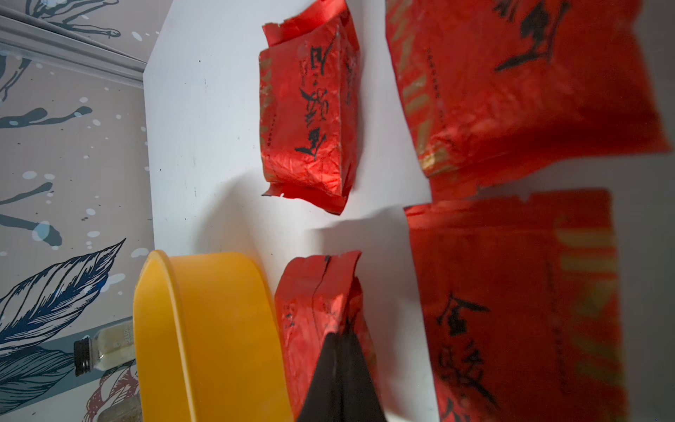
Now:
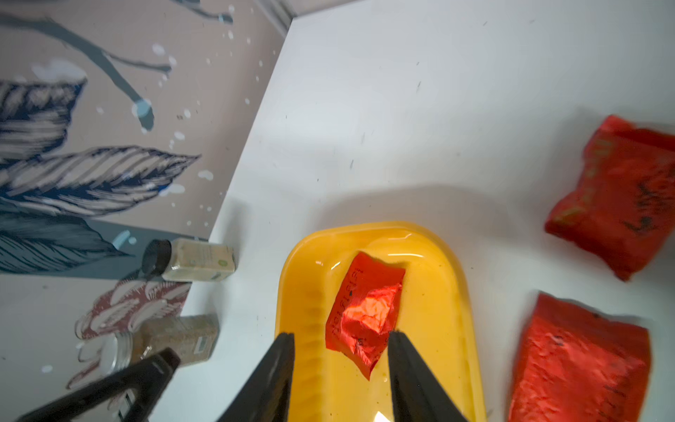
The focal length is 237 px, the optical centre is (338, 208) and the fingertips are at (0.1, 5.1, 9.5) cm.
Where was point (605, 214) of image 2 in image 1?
[280, 150]
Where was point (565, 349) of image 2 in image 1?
[297, 327]
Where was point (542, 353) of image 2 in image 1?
[286, 343]
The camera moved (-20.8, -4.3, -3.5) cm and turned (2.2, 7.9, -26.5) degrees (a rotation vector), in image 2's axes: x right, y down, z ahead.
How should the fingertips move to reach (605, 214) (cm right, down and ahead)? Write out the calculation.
Match in image 1: (280, 150)
Lens distortion: small
With the camera's turn undone = (280, 150) rotated by (-2.2, -7.9, 26.5) degrees = (277, 130)
Parallax in x = 277 - 605 = -328 px
Pixels from centre = 277 - 338 = -61 px
Depth = (focal length * move right - pixels from centre * move ahead) / parallax = (237 * (-20.8) - (-61) * (-3.5)) / (-328) = (-4929.6 - 213.5) / (-328) = -5143.1 / (-328) = 15.7 cm
Right of the camera = (x - centre x) * depth / focal length = (605 - 338) * 15.7 / 237 = 17.7 cm
Down from the camera = (y - centre y) * depth / focal length = (214 - 208) * 15.7 / 237 = 0.4 cm
From the fingertips = (right, down, depth) - fingertips = (17.7, 0.4, 15.7) - (0.1, 5.1, 9.5) = (17.6, -4.7, 6.2) cm
Between the fingers? no
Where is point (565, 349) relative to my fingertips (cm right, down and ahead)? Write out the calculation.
Match in image 1: (297, 327)
Lens distortion: small
With the camera's turn undone = (297, 327) rotated by (-2.2, -7.9, 26.5) degrees = (207, 304)
Parallax in x = 207 - 565 = -358 px
Pixels from centre = 207 - 338 = -131 px
Depth = (focal length * move right - pixels from centre * move ahead) / parallax = (237 * (-20.8) - (-131) * (-3.5)) / (-358) = (-4929.6 - 458.5) / (-358) = -5388.1 / (-358) = 15.1 cm
Right of the camera: about 14.5 cm
Down from the camera: about 8.4 cm
From the fingertips = (right, down, depth) - fingertips = (14.5, 8.4, 15.1) - (0.1, 5.1, 9.5) = (14.4, 3.3, 5.6) cm
Between the fingers? no
